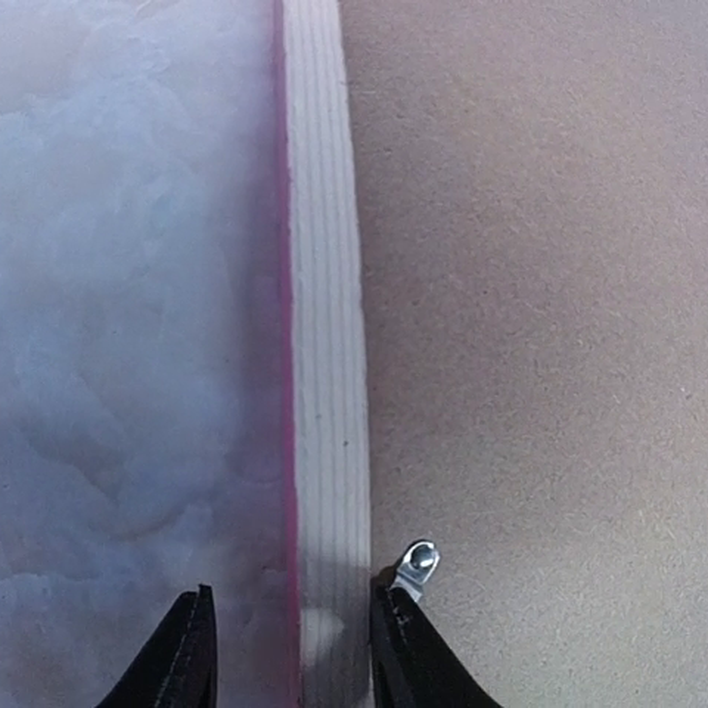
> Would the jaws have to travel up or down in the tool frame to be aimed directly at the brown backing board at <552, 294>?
up
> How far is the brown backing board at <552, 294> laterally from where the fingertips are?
right by 2.6 in
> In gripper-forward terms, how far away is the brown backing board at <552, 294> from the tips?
about 2.1 in
